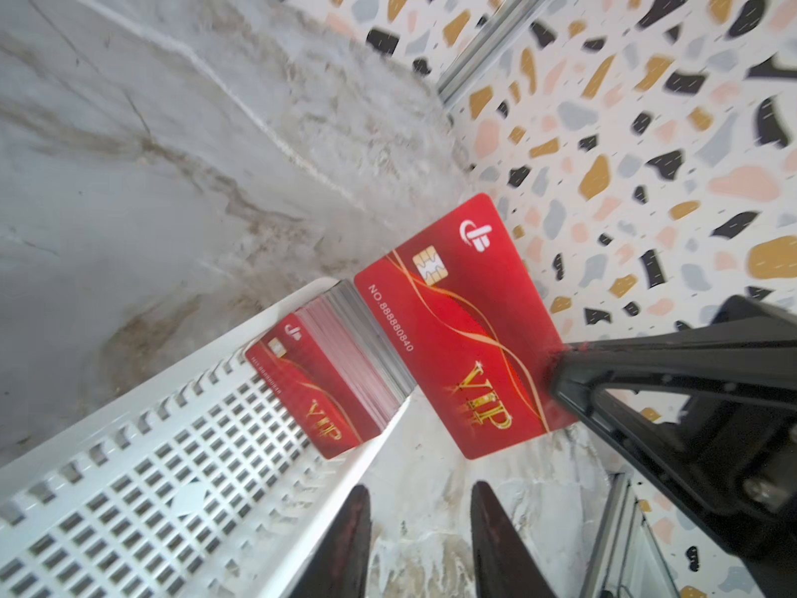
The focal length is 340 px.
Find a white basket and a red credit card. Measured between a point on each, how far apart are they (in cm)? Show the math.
White basket: pixel (192, 499), depth ≈ 17.2 cm
Red credit card: pixel (451, 295), depth ≈ 11.3 cm
Offset across the image ≈ 15.9 cm
Depth offset = 17.2 − 11.3 = 5.9 cm
Straight-line distance = √(offset across the image² + depth offset²) = √(15.9² + 5.9²) = 17.0 cm
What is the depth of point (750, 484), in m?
0.10
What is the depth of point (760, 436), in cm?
10.1
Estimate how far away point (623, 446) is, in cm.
11.4
